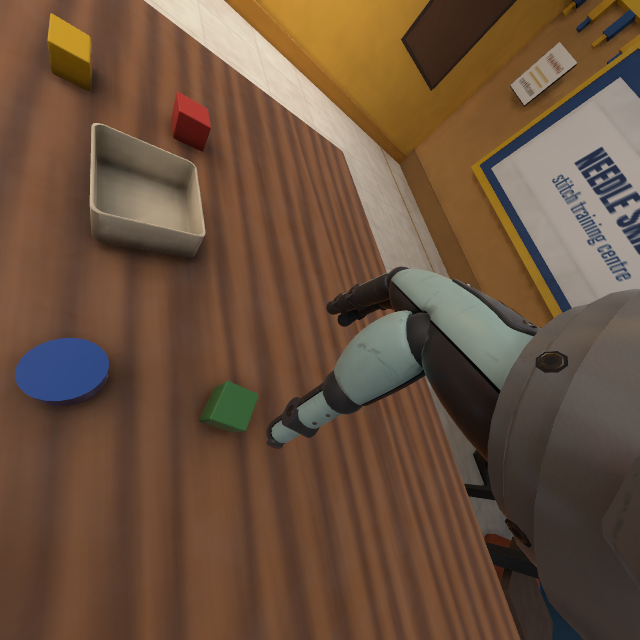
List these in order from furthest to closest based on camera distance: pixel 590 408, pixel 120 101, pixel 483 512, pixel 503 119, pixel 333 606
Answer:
pixel 503 119, pixel 483 512, pixel 120 101, pixel 333 606, pixel 590 408

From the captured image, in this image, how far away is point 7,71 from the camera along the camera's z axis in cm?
25.1

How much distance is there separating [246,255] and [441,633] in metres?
0.65

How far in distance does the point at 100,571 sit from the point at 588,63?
229.79 inches

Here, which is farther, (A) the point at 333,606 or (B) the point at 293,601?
(A) the point at 333,606

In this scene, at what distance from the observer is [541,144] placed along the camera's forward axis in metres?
3.21

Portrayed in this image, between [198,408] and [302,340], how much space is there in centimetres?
17.8

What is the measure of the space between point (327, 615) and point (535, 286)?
4.50m

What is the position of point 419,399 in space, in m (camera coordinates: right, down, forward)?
(0.237, 0.190, 0.551)

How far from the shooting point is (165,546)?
19.9cm

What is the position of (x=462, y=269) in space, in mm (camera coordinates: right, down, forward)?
(2491, -883, 4035)

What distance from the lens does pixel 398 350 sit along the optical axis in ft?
0.24

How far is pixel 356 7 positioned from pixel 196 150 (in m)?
4.13

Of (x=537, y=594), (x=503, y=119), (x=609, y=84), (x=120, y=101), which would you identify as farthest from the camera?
(x=503, y=119)

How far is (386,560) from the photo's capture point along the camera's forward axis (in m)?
0.33

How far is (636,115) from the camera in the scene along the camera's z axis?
2.65m

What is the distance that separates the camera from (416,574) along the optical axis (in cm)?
36.0

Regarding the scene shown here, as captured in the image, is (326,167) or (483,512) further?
(483,512)

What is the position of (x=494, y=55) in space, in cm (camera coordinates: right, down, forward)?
(263.8, -399.9, 349.0)

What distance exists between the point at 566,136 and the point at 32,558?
203.92 inches

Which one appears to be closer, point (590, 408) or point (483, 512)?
point (590, 408)

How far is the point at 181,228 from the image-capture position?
12.31 inches

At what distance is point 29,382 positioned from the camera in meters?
0.16
